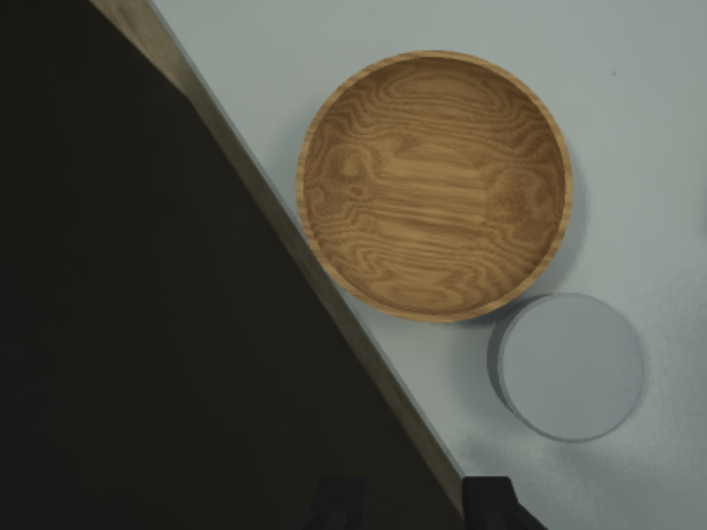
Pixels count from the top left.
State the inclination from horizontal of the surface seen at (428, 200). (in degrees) about 0 degrees
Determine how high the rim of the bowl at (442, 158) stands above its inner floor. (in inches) about 1.2 in
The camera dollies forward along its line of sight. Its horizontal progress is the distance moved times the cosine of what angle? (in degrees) about 84 degrees
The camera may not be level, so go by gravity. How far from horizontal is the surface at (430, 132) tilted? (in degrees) about 35 degrees
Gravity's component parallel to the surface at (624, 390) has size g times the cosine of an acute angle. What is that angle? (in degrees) about 90 degrees
